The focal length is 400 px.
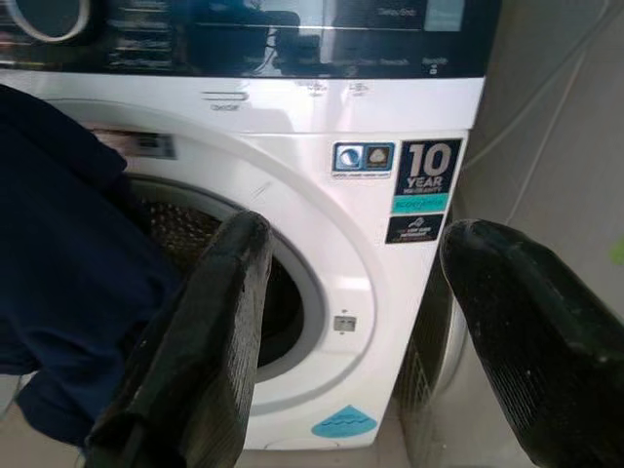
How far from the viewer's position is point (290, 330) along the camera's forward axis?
497 millimetres

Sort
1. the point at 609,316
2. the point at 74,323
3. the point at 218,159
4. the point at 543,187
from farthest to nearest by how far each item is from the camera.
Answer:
the point at 543,187 → the point at 218,159 → the point at 74,323 → the point at 609,316

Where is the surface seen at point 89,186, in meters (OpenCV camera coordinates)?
(-0.139, -0.024, 0.244)

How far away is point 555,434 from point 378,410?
1.819ft

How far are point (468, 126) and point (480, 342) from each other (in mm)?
240

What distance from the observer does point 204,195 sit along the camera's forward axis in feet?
1.118

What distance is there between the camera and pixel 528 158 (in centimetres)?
39.8

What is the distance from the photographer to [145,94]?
273 mm

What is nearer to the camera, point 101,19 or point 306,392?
point 101,19

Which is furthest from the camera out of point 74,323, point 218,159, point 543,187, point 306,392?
point 306,392

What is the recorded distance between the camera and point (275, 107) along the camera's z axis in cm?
27.6

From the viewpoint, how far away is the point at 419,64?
0.260 metres

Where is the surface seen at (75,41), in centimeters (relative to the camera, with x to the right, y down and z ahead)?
(-15.0, -11.6, 24.9)

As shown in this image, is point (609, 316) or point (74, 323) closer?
point (609, 316)

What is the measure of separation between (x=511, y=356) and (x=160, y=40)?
26.8cm

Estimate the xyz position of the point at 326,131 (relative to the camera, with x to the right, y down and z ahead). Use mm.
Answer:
(10, -68, 285)

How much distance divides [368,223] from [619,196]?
0.186 meters

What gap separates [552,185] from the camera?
365 millimetres

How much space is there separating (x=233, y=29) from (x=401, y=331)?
0.340m

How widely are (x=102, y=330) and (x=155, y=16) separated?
0.653 feet

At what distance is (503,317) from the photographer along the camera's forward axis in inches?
2.86

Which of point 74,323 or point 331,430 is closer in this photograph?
point 74,323

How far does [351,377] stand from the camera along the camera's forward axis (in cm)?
50.3
